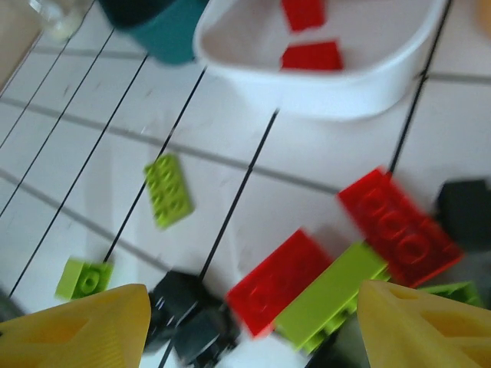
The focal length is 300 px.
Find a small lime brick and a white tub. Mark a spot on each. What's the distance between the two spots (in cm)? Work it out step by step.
Small lime brick: at (169, 195), depth: about 25.1 cm
White tub: at (242, 37), depth: about 26.6 cm
Offset in the image plane: about 15.1 cm
Depth offset = 26.6 - 25.1 = 1.5 cm
Distance = sqrt(offset in the image plane^2 + depth offset^2) = sqrt(15.1^2 + 1.5^2) = 15.2 cm
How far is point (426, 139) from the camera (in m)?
0.196
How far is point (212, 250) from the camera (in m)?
0.230
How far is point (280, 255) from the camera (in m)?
0.185
